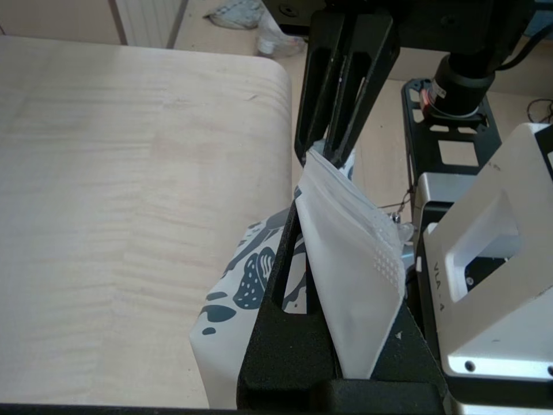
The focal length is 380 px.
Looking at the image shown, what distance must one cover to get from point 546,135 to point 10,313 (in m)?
0.427

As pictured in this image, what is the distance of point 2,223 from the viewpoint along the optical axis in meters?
0.303

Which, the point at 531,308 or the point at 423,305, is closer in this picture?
the point at 531,308

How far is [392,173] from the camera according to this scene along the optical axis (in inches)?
52.78

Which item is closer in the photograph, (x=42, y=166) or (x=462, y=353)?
(x=42, y=166)

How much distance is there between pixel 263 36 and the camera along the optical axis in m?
1.576

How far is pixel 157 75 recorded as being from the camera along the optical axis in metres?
0.406

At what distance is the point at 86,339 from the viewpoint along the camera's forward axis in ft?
0.854

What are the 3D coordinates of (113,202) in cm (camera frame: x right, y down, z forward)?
(-13.8, -0.5, 32.1)

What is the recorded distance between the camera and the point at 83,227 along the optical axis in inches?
12.06

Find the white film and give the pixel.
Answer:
(352, 276)

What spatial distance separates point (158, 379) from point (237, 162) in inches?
7.57

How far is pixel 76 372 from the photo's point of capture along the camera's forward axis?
24.9 cm

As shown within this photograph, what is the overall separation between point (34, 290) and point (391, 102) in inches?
58.91

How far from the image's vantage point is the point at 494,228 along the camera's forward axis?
39.8cm

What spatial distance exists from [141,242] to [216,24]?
1679mm

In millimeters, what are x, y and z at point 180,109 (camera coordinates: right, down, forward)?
(-97, -100, 383)
